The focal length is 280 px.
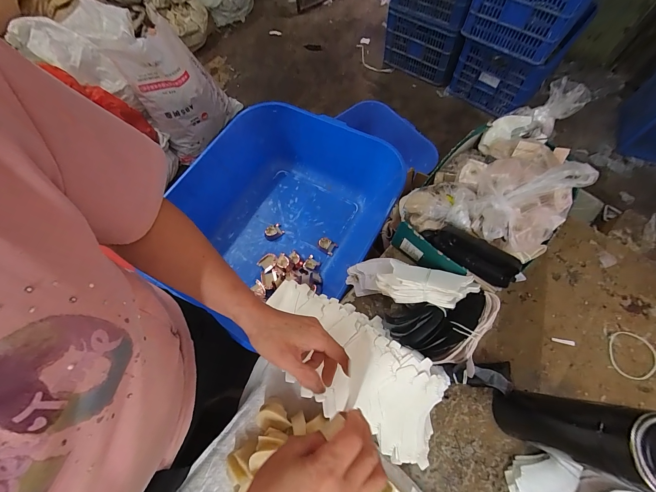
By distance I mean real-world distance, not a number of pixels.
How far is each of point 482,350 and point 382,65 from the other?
6.108 ft

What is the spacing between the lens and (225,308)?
30.9cm

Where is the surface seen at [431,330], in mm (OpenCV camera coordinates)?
(152, 124, 418)

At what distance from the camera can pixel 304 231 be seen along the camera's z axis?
83.4 centimetres

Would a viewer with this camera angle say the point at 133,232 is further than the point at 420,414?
No

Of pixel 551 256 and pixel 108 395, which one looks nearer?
pixel 108 395

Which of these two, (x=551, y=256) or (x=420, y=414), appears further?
(x=551, y=256)

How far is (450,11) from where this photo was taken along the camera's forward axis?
1.456m

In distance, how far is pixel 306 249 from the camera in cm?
81.2

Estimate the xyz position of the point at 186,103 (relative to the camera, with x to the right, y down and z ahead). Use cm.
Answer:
(-64.6, -65.2, 129.8)

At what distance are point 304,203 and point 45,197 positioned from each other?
0.730 meters

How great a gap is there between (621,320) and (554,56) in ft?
5.084

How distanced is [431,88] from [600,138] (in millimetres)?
922

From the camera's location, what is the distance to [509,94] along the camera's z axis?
1.560 meters

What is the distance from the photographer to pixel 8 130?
15.4 centimetres

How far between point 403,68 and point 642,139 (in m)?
1.299

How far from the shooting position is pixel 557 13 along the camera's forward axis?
1.212m

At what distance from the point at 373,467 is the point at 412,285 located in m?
0.240

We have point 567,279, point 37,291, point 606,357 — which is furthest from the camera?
point 567,279

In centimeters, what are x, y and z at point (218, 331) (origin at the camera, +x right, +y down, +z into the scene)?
(-26.4, 20.8, 68.8)

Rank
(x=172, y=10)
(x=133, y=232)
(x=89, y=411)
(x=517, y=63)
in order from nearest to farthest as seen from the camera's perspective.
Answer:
1. (x=89, y=411)
2. (x=133, y=232)
3. (x=517, y=63)
4. (x=172, y=10)

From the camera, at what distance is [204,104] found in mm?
1345

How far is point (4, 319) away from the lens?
0.467 feet
